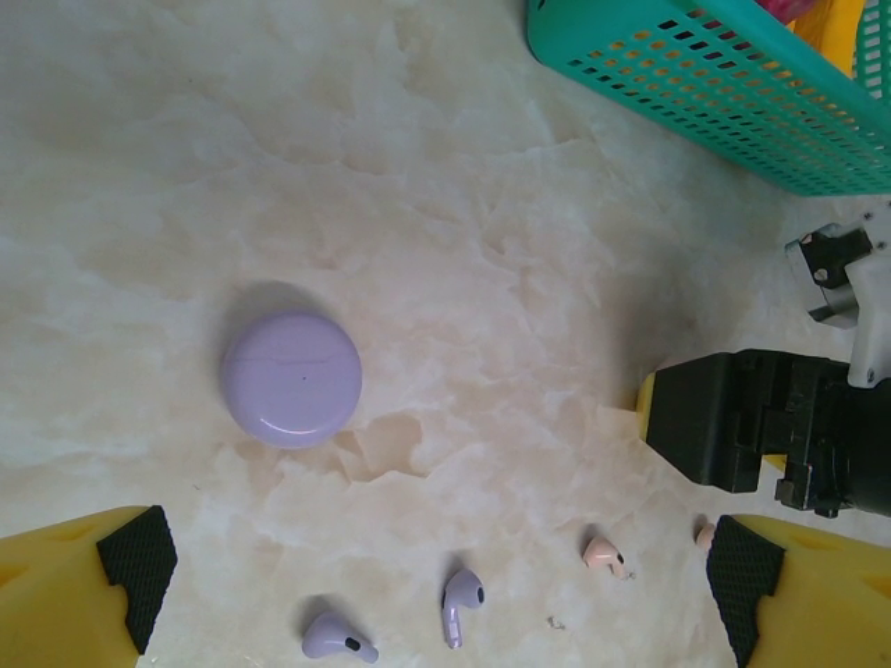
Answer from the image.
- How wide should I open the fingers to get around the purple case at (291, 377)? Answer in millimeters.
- 48mm.
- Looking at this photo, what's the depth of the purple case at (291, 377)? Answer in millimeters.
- 186mm.
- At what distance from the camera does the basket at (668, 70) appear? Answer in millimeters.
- 262mm.
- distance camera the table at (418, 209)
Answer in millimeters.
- 242mm.
